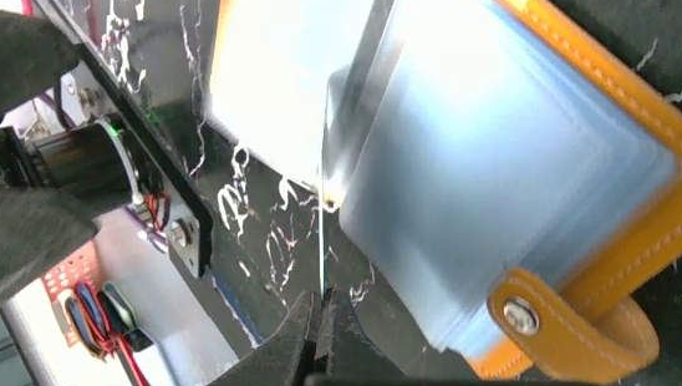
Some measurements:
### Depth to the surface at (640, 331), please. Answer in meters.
0.12

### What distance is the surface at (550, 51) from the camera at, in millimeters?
111

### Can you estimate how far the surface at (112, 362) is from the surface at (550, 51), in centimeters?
73

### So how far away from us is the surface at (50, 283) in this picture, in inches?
27

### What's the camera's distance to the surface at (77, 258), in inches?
28

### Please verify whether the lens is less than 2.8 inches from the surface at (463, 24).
No

